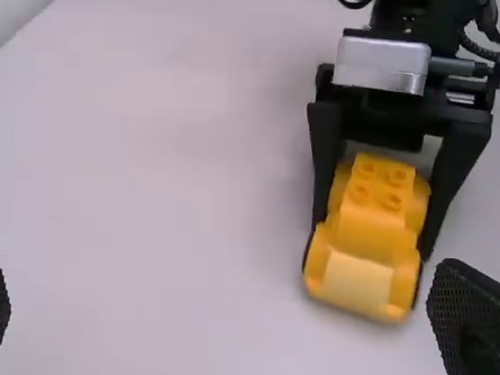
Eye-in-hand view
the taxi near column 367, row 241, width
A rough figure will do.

5 centimetres

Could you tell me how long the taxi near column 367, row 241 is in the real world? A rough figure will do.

9 centimetres

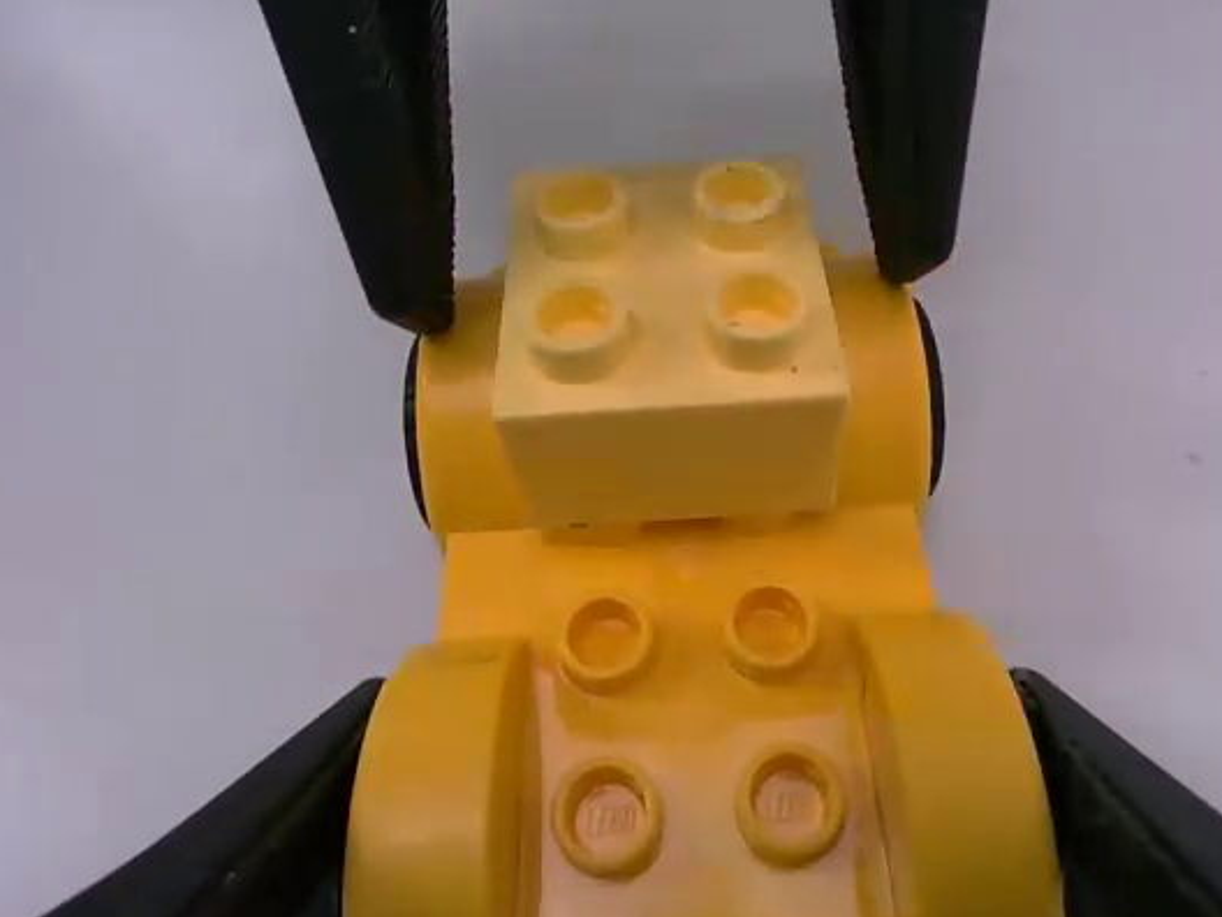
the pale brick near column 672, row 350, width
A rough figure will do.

3 centimetres

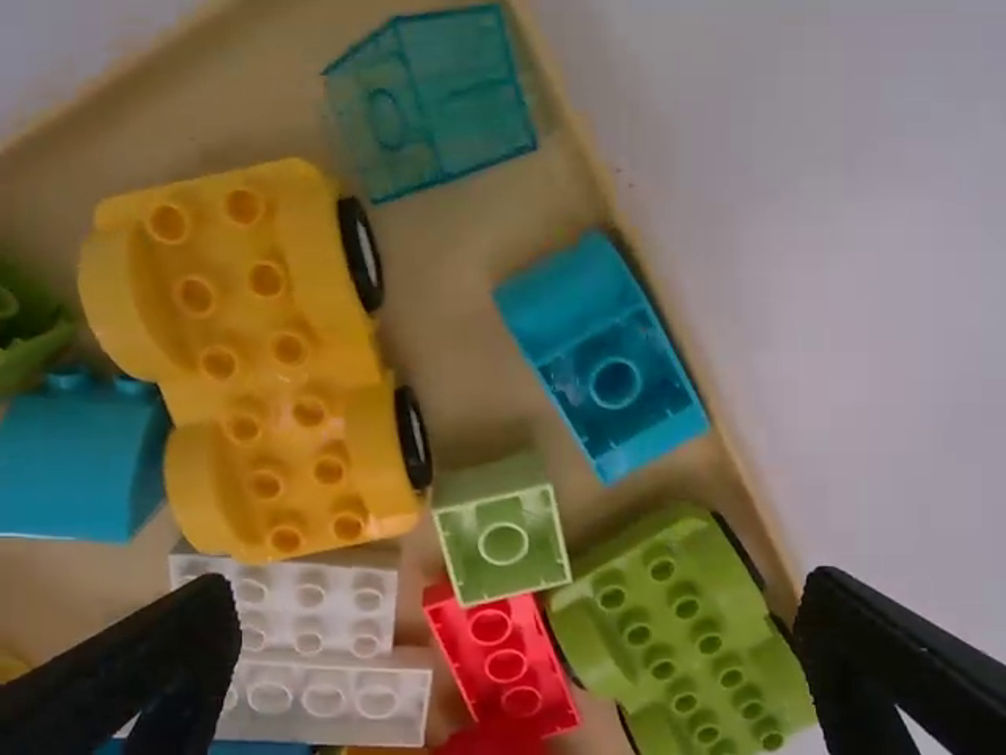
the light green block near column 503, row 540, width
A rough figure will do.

3 centimetres

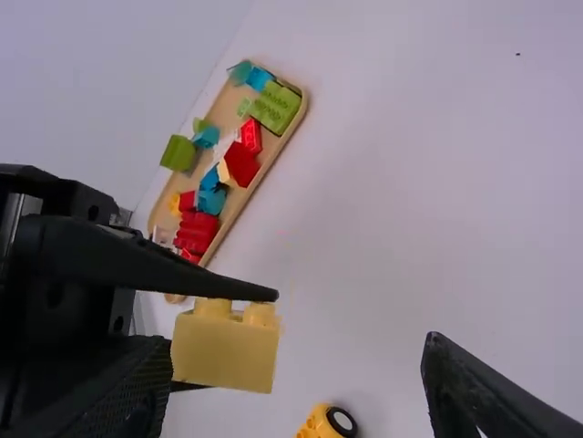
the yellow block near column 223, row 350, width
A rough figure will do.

3 centimetres

